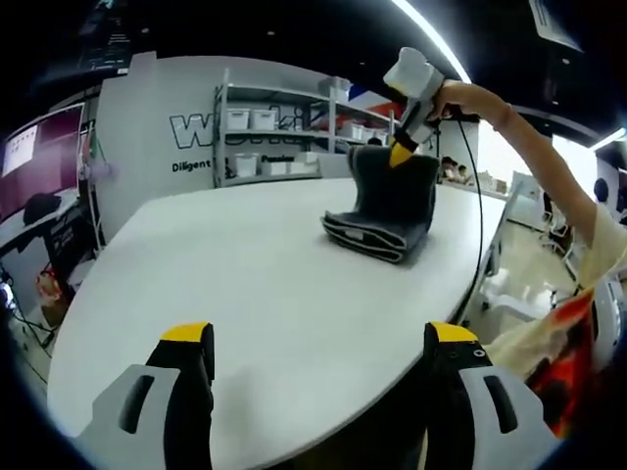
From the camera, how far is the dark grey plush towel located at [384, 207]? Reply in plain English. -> The range from the camera to the dark grey plush towel located at [384, 207] is 354 mm.
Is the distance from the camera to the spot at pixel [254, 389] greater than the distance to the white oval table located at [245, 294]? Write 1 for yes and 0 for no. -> 0
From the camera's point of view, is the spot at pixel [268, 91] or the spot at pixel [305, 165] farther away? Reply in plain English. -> Given the spot at pixel [305, 165] and the spot at pixel [268, 91], the farther one from the lens is the spot at pixel [305, 165].
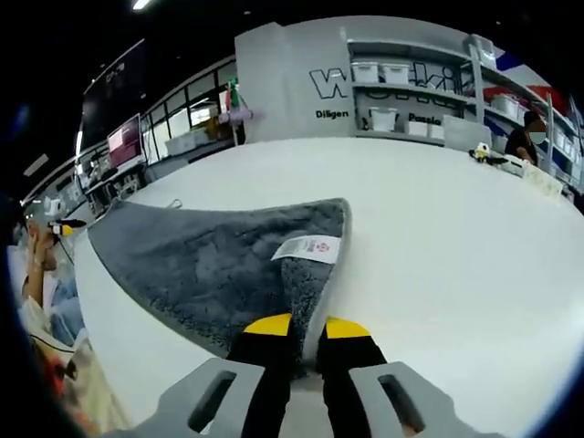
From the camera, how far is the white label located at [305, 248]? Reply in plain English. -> The range from the camera to the white label located at [305, 248] is 140 mm.
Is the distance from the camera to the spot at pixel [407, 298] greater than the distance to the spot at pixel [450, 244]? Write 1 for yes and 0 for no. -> 0
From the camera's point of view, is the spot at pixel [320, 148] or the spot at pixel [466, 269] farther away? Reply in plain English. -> Given the spot at pixel [466, 269] and the spot at pixel [320, 148], the farther one from the lens is the spot at pixel [320, 148].
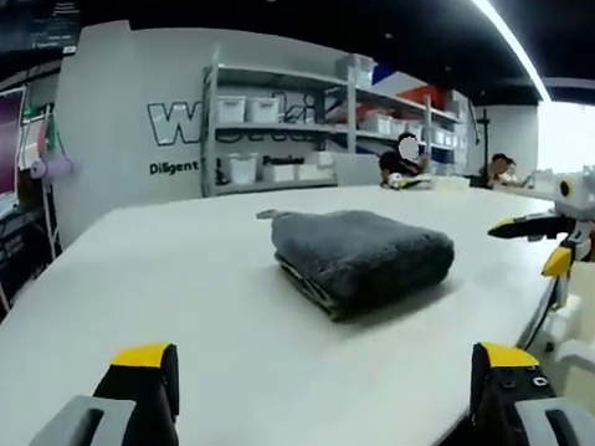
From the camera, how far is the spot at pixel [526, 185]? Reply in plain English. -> The range from the camera to the spot at pixel [526, 185] is 2570 mm.
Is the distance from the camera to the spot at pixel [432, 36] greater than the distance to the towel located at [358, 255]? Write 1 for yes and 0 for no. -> 1
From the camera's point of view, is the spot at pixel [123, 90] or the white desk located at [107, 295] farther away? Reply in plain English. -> Given the white desk located at [107, 295] and the spot at pixel [123, 90], the farther one from the lens is the spot at pixel [123, 90].
